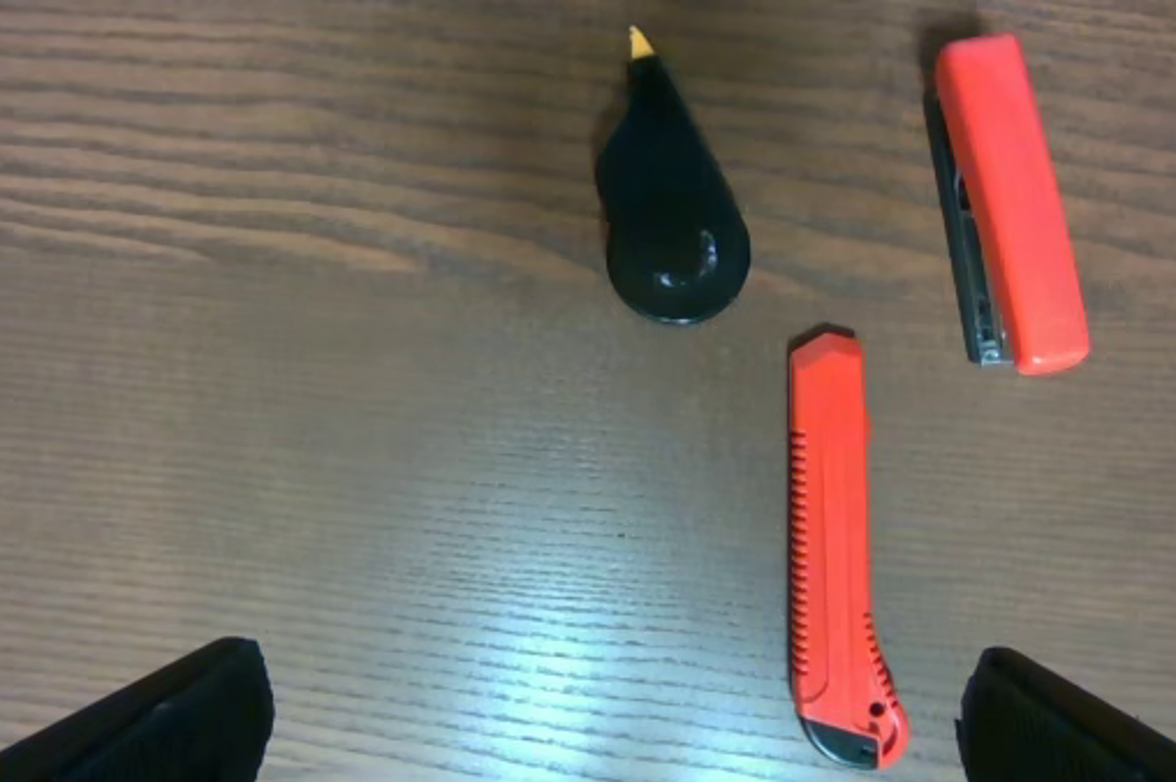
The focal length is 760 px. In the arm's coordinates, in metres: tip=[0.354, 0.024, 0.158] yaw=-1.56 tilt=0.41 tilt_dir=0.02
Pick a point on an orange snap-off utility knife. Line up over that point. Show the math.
Orange snap-off utility knife: pixel (850, 709)
Where the gripper would land: (610, 489)
Error right in the picture ≈ 0.082 m
Error up in the picture ≈ -0.072 m
Picture right, in the arm's axes = (cos(yaw), sin(yaw)) = (cos(-1.56), sin(-1.56)) = (0.011, -1.000)
Picture up, in the arm's axes = (-sin(yaw), cos(yaw)) = (1.000, 0.011)
Move = error right × picture right + error up × picture up = 0.082 × (0.011, -1.000) + (-0.072) × (1.000, 0.011) = (-0.071, -0.083) m
Target = tip + move = (0.354, 0.024) + (-0.071, -0.083) = (0.283, -0.059) m
Length of the move = √((-0.071)² + (-0.083)²) = 0.109 m
Lined up already (within 0.02 m)? 0.109 ≥ 0.02, so no
